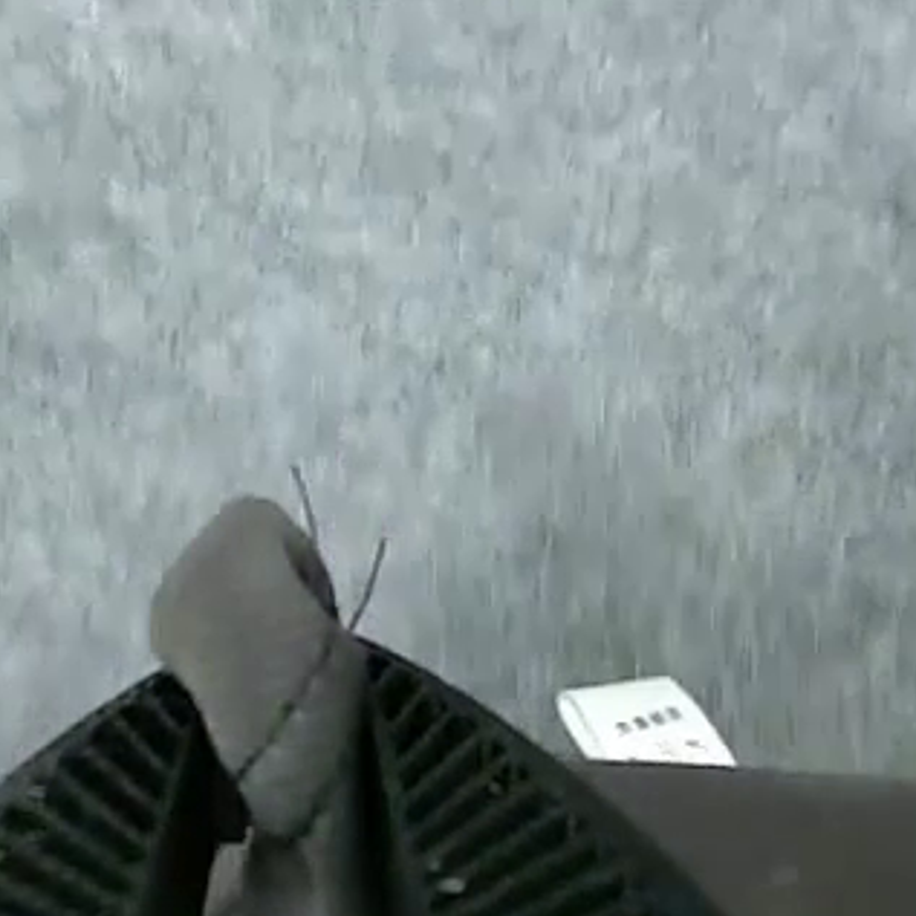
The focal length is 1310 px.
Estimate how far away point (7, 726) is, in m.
0.191
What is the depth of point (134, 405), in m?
0.205
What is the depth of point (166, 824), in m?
0.102
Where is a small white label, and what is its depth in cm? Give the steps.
Location: (631, 718)
Endpoints: (558, 715), (711, 723)
Apparent size = sqrt((711 - 558)^2 + (723 - 715)^2) = 153 px
True size: about 2.2 cm
Distance = focal length * true size / apparent size = 1310 * 2.2 / 153 = 18.8 cm
